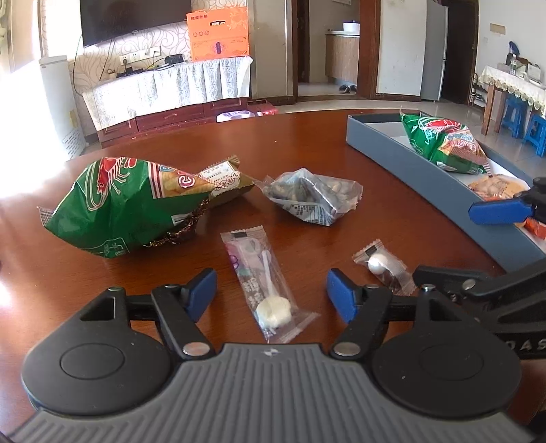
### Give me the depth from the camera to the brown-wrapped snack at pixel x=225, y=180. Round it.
9 in

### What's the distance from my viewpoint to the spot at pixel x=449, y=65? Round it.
114 in

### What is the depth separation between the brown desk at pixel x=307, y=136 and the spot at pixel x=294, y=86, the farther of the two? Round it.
69 in

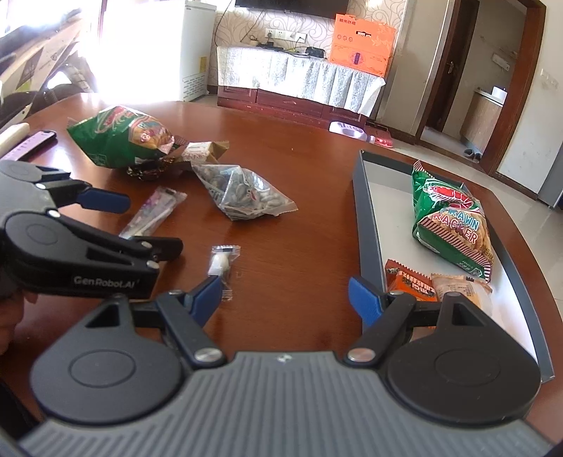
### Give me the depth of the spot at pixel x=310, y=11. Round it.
62 in

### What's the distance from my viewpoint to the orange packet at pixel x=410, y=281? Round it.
7 in

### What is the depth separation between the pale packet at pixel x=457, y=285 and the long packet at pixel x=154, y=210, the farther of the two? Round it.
2 in

